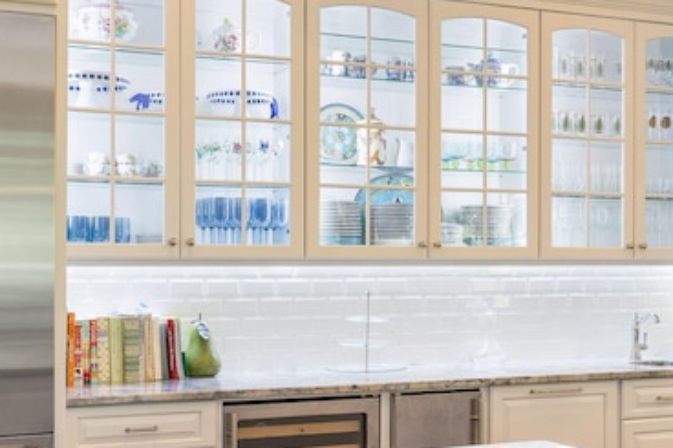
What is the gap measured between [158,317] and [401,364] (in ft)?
3.70

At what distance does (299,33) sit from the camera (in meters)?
4.57

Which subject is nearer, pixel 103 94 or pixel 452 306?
pixel 103 94

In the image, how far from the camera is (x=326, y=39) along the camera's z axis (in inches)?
183

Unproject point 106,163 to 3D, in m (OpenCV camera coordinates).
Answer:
(-0.82, -0.21, 4.27)

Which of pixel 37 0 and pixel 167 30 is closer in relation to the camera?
pixel 37 0

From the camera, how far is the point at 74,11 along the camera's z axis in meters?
4.29

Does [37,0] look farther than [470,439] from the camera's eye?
No

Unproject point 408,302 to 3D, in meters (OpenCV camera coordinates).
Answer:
(0.32, 0.34, 5.09)

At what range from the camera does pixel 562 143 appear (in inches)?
200

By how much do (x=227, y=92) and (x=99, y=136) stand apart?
51 cm

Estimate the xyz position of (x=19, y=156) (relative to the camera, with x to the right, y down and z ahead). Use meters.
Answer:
(-0.93, -0.20, 3.53)

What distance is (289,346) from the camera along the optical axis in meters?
4.86

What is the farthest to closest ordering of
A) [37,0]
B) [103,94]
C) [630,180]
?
1. [630,180]
2. [103,94]
3. [37,0]

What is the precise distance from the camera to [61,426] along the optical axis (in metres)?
3.56

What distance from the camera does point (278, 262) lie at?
4.51m

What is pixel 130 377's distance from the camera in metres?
4.27

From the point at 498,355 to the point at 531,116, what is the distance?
1051 mm

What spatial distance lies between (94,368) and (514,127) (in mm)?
2018

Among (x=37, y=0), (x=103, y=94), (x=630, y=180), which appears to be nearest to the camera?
(x=37, y=0)

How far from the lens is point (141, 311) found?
4.46m

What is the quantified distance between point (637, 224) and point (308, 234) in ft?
5.19

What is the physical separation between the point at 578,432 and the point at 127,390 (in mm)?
1793
